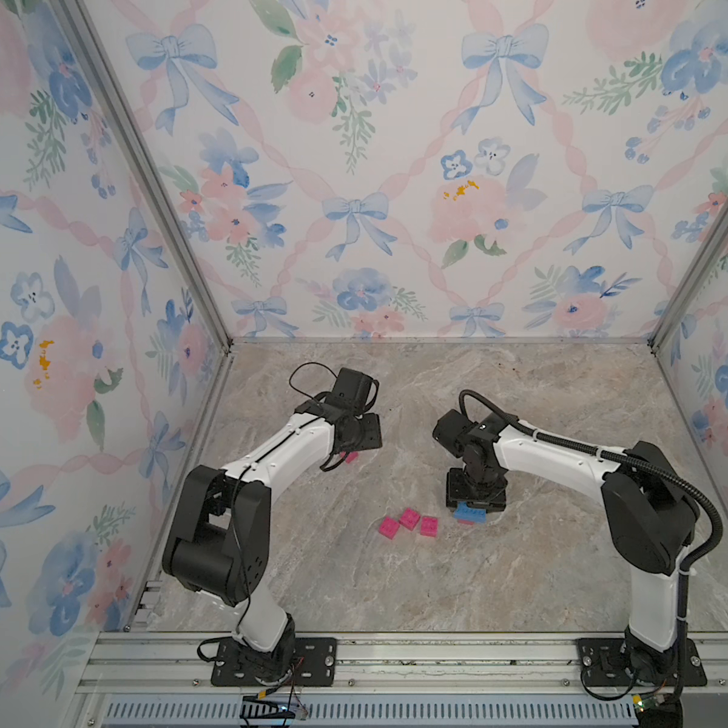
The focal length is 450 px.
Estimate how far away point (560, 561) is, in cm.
86.9
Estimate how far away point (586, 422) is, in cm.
107.1
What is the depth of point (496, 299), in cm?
116.8
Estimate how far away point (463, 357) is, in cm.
120.0
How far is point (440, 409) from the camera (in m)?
1.089
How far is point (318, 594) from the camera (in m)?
0.828
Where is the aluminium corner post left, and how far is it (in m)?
(216, 319), 1.183 m
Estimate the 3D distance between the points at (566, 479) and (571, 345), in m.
0.730
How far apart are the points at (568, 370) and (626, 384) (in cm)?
14.5
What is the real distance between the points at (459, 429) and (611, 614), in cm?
43.7
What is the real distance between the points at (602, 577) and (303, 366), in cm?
67.7
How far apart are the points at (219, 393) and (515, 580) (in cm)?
82.1
